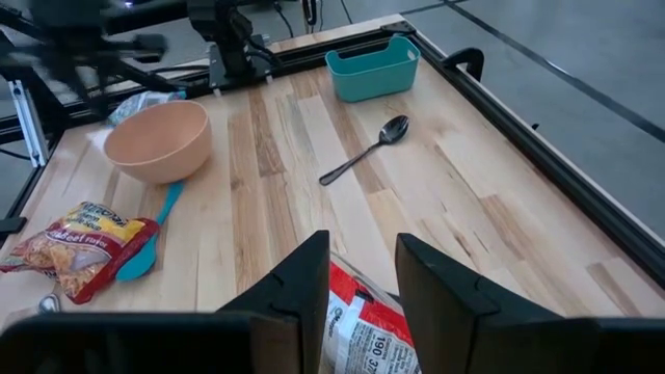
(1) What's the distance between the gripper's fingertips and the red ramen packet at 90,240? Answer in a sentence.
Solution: Measured from the fingertips, the red ramen packet at 90,240 is 40.4 centimetres away.
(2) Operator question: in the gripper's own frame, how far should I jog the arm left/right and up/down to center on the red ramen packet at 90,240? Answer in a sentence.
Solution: To line the gripper up with the red ramen packet at 90,240 in its own frame, it should move 29.1 centimetres left and 13.7 centimetres down.
